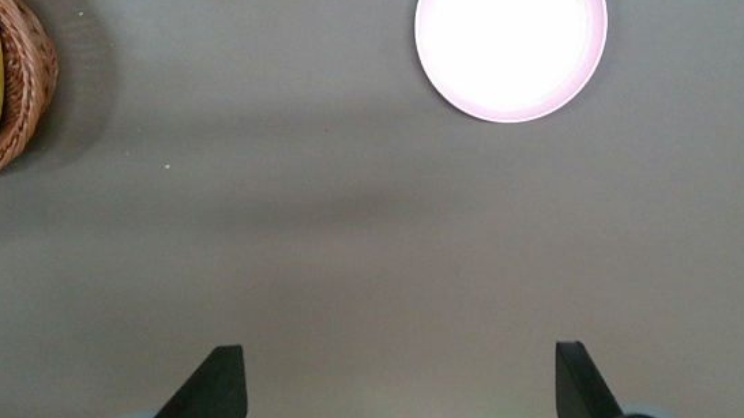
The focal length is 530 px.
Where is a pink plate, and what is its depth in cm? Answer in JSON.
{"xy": [511, 23], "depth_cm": 54.9}
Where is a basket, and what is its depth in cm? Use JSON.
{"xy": [19, 91], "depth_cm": 55.9}
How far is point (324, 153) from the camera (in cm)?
59.5
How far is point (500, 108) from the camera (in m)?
0.57
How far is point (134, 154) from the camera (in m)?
0.60
